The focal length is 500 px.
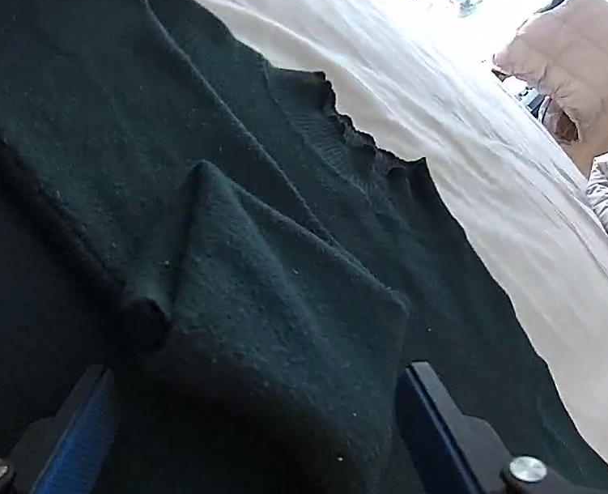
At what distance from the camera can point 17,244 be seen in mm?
140

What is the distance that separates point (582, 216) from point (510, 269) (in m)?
0.63

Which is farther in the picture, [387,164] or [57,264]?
[387,164]

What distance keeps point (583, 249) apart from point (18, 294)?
79.2 centimetres

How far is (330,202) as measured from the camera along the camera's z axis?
0.900ft

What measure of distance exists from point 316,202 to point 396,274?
61mm

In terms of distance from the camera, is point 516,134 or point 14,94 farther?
point 516,134

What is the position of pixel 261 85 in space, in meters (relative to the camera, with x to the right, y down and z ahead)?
(-0.027, -0.104, 0.306)

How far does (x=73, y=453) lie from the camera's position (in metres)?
0.08

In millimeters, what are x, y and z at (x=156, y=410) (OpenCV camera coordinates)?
(-43, 49, 136)

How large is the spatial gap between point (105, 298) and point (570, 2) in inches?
89.72

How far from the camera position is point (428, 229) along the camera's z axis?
13.13 inches

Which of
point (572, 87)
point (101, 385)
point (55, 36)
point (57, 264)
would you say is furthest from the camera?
point (572, 87)

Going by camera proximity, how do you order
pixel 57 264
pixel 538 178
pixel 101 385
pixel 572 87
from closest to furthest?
pixel 101 385 < pixel 57 264 < pixel 538 178 < pixel 572 87

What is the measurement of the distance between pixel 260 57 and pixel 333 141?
8.2 cm

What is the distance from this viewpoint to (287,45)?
40.2 centimetres

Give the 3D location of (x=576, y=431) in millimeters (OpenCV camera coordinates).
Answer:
(210, 139, 316)

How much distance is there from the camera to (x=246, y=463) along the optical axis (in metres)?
0.15

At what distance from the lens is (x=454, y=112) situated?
2.149 feet

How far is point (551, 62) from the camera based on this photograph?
1869 mm

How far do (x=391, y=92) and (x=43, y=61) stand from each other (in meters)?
0.40

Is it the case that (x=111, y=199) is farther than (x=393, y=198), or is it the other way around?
(x=393, y=198)

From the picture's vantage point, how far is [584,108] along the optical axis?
6.214ft
